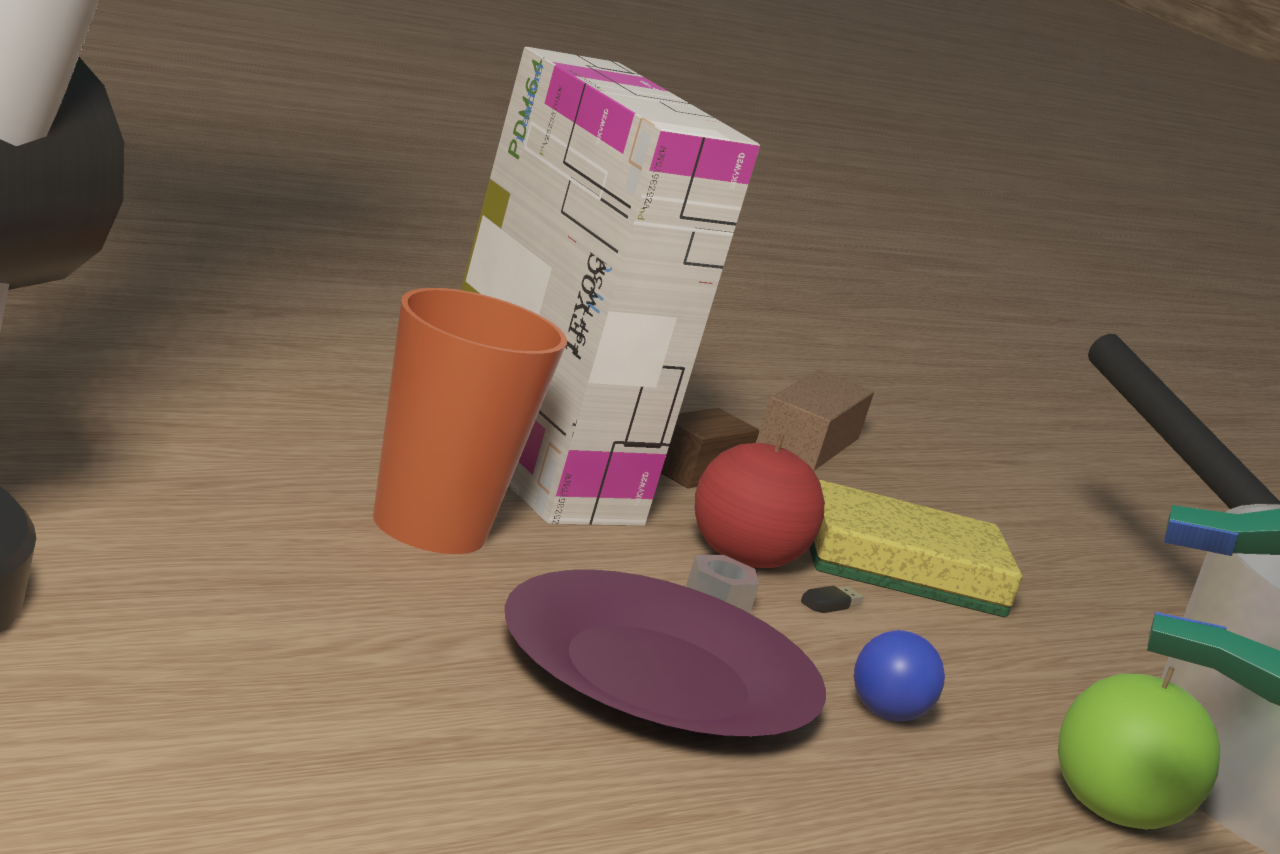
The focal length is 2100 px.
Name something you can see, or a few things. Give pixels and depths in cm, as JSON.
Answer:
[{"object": "ball", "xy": [899, 675], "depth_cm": 97.1}, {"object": "cup", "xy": [459, 414], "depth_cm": 99.7}]

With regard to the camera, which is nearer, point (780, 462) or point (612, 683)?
point (612, 683)

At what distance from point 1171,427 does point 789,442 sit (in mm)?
247

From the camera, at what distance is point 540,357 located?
0.997 metres

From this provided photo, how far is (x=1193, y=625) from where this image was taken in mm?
818

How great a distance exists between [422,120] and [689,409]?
0.665m

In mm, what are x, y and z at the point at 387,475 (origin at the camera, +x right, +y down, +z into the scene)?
(-124, 24, 1027)

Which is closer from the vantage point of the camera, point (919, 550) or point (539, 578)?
point (539, 578)

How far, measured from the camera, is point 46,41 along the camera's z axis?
74.3cm

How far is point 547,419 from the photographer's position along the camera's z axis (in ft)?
3.630

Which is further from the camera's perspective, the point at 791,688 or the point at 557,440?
the point at 557,440

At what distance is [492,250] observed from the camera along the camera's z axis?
1.161 meters

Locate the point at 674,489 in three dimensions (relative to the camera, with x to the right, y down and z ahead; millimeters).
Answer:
(20, 36, 1204)

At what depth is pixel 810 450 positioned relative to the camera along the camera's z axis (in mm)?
1297

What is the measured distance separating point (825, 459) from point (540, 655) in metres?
0.434

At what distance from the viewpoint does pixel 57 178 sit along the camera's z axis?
30.83 inches

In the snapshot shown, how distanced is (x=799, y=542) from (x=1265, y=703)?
0.832 feet

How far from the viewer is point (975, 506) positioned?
1325 millimetres
